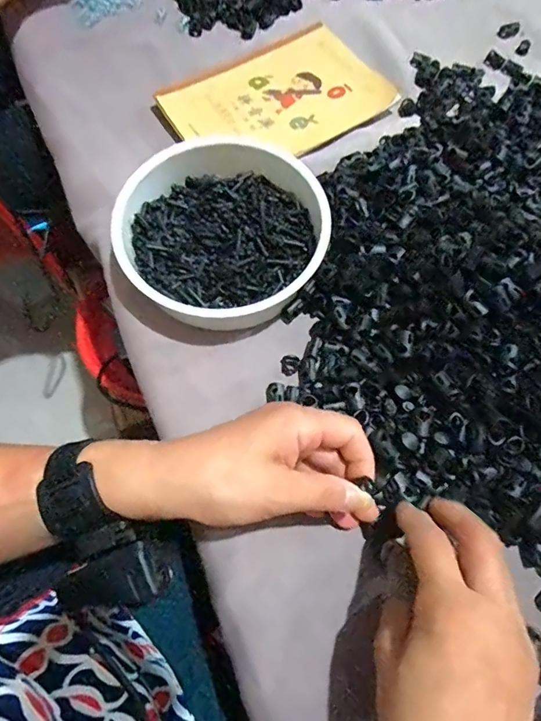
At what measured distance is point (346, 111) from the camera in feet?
1.501

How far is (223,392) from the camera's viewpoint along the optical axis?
1.118 feet

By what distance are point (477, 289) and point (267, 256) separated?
0.156m

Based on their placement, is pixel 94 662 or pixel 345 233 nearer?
pixel 94 662

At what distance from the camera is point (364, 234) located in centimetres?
35.7

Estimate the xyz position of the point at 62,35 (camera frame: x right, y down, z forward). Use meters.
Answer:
(-0.231, -0.360, 0.509)

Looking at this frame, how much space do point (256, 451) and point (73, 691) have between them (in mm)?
184

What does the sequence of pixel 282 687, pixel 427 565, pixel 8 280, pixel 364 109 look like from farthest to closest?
pixel 8 280 > pixel 364 109 > pixel 282 687 > pixel 427 565

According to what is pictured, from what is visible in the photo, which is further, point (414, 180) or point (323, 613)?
point (414, 180)

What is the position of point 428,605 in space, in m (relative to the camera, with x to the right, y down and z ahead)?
(0.077, 0.119, 0.223)

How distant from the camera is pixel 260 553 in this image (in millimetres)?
305

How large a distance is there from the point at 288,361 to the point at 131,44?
41.1 centimetres

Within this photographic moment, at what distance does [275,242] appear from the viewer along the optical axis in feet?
1.207

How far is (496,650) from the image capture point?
0.681 feet

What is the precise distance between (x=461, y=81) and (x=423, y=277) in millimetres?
290

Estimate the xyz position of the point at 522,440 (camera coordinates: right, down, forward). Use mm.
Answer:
(162, 51, 296)

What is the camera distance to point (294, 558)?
0.305 m

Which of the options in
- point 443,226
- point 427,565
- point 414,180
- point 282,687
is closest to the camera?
point 427,565

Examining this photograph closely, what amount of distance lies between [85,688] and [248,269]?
11.77 inches

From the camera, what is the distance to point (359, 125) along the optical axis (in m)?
0.455

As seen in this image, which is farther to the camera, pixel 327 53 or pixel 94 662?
pixel 327 53

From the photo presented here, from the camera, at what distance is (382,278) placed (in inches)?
13.55

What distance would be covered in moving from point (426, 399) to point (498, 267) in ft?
0.340
